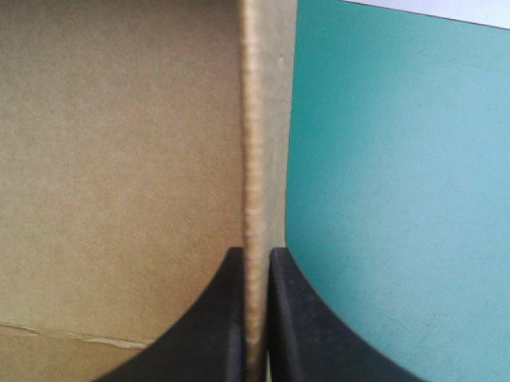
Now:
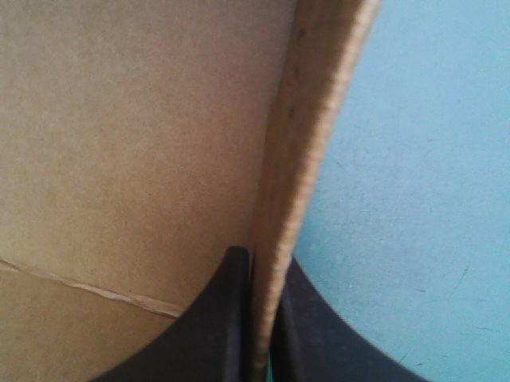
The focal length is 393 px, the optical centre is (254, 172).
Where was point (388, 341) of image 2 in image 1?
out of view
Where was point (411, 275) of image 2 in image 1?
out of view
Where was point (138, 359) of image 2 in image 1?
on the gripper
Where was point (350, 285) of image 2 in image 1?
out of view
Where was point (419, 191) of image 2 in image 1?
hidden
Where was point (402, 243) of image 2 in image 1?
out of view
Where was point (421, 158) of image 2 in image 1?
[402, 336]
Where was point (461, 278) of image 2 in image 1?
out of view
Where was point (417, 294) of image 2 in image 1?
out of view
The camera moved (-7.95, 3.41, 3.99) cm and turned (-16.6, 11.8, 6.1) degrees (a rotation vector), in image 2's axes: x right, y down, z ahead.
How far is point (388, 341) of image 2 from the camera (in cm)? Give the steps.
In image 1: out of view, so can't triangulate
Depth: about 30.8 cm
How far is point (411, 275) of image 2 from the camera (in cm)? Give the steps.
In image 1: out of view, so can't triangulate
Depth: about 31.6 cm
